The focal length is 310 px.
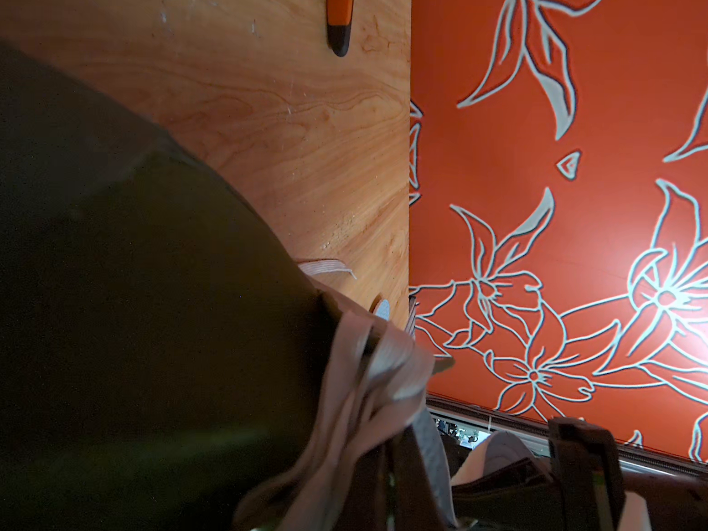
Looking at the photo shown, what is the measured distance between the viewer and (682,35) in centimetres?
34.3

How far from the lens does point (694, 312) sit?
46.2cm

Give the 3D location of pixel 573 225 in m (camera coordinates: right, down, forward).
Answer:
(0.381, -0.065, 0.488)

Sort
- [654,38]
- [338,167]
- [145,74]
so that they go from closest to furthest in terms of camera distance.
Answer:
[145,74] → [338,167] → [654,38]

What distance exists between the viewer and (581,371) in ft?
1.940

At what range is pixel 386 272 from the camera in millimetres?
442

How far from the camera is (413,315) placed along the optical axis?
68.5 cm

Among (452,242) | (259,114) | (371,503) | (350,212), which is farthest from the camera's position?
(452,242)

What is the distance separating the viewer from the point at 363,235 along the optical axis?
340 mm

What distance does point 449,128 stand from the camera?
51.0 cm

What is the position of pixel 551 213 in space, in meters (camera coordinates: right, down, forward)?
(0.346, -0.084, 0.495)

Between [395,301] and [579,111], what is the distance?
39.6cm

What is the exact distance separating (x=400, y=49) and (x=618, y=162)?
370mm

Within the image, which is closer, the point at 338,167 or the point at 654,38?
the point at 338,167

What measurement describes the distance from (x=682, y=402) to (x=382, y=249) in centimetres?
67.1

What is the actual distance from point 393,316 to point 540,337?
335 mm

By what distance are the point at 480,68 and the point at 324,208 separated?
0.391 meters

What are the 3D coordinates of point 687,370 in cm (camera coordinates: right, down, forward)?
(62.1, 18.4, 50.4)

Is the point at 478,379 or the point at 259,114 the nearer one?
the point at 259,114

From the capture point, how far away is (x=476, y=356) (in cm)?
68.1

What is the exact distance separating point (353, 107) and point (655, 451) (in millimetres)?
884

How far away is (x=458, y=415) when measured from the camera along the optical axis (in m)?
0.738

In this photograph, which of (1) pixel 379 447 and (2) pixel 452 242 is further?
(2) pixel 452 242
